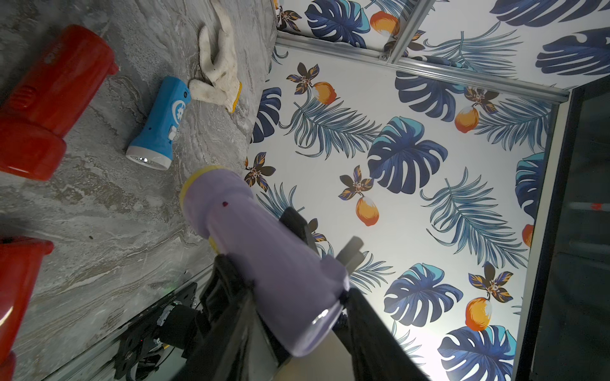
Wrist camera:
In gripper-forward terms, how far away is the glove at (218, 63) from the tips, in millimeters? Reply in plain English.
To be level with the glove at (218, 63), the gripper must still advance 362 mm.
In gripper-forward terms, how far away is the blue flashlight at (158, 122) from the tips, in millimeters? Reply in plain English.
To be level with the blue flashlight at (158, 122), the gripper must still advance 210 mm.
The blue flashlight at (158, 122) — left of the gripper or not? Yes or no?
yes
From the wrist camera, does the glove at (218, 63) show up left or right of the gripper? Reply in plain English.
In the photo, the glove at (218, 63) is found to the left of the gripper.
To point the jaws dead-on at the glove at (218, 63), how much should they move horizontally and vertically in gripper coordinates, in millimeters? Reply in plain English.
In the gripper's own frame, pointing the fingers straight at the glove at (218, 63) calls for a shift of 146 mm left and 91 mm up.
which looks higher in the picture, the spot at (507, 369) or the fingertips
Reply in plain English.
The fingertips are higher in the picture.
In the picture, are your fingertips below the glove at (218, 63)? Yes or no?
Yes.
